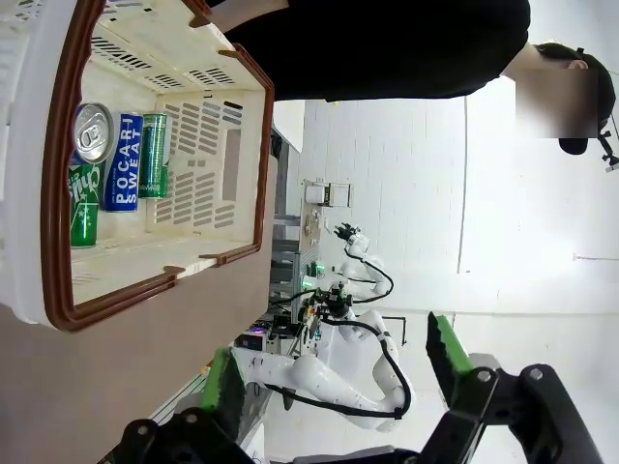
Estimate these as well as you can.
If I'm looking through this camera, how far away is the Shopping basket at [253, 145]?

Seen from the camera, the Shopping basket at [253, 145] lies at a depth of 20.0 in.

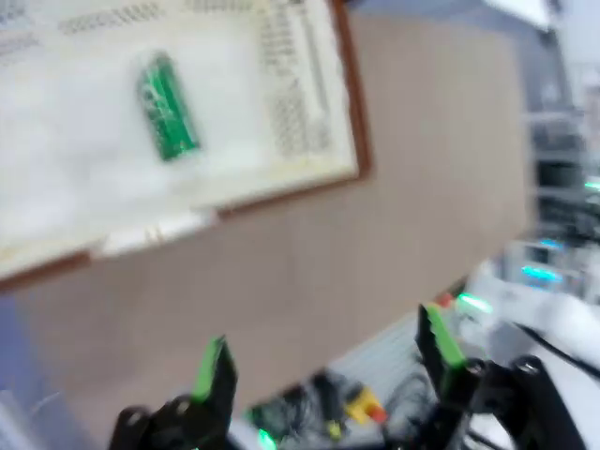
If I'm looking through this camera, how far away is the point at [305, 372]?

Seen from the camera, the point at [305, 372] lies at a depth of 19.9 in.

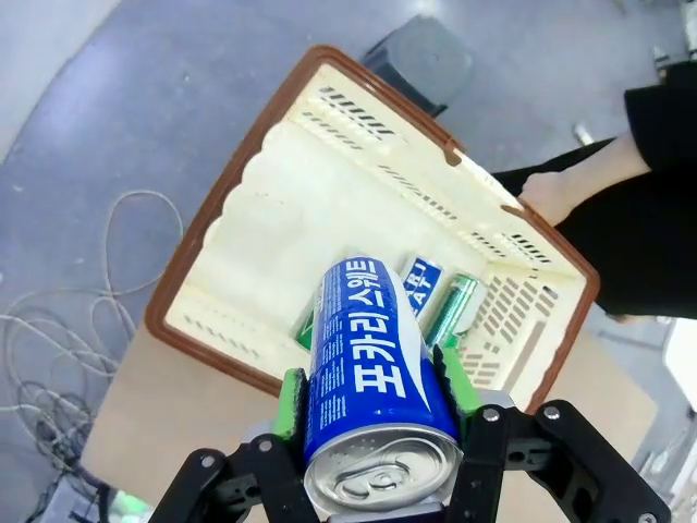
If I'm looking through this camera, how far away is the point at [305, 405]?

Seen from the camera, the point at [305, 405] lies at a depth of 5.0 in.

